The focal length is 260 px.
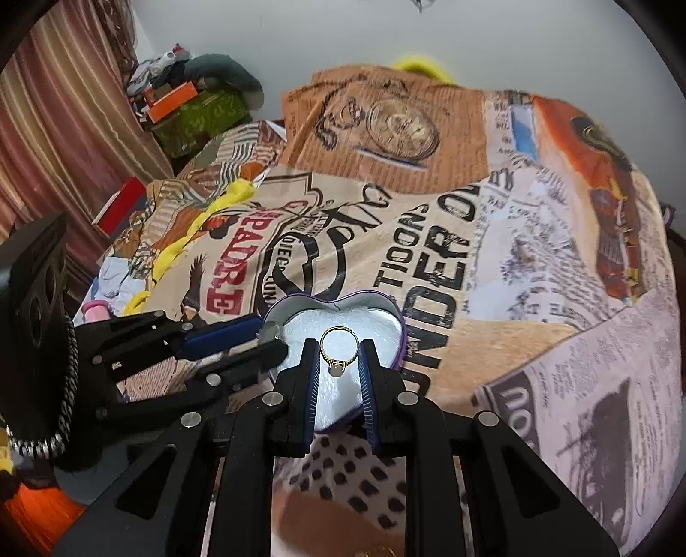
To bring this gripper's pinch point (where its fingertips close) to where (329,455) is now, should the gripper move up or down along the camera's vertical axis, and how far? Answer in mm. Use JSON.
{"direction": "down", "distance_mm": 75}

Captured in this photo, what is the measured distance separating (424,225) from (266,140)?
2.520 feet

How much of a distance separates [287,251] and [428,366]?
161mm

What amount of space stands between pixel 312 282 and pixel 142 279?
1.899 ft

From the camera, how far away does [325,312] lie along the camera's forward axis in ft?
0.639

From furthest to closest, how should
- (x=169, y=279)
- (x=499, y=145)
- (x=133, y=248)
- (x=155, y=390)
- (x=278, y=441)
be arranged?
1. (x=133, y=248)
2. (x=499, y=145)
3. (x=169, y=279)
4. (x=155, y=390)
5. (x=278, y=441)

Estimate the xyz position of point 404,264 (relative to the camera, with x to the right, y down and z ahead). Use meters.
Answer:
(0.058, -0.016, 0.214)

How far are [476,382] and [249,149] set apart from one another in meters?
0.918

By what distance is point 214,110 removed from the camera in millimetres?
1133

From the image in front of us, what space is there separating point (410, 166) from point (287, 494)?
432mm

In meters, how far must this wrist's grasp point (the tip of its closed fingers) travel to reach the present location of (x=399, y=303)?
0.090

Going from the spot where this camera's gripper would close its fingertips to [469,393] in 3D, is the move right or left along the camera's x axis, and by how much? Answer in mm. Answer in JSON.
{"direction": "right", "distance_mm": 81}

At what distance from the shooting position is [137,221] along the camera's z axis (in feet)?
2.238

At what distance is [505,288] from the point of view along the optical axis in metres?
0.178

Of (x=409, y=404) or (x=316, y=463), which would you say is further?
(x=316, y=463)

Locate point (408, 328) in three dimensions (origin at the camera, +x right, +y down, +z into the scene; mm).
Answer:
(56, 34, 192)

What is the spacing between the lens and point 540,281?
159 mm

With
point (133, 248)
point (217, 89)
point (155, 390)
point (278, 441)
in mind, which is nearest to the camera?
point (278, 441)

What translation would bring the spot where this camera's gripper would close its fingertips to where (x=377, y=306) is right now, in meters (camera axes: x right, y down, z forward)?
(0.029, -0.021, 0.053)

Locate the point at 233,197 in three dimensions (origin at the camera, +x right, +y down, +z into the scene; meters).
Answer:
(-0.185, -0.158, 0.444)

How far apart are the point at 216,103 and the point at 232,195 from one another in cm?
118.3

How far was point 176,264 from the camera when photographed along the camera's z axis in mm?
286

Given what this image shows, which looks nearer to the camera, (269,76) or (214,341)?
(214,341)

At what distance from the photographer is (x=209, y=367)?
0.384 ft

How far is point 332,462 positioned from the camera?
0.137 metres

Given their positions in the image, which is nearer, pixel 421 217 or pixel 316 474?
pixel 316 474

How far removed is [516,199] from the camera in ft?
0.741
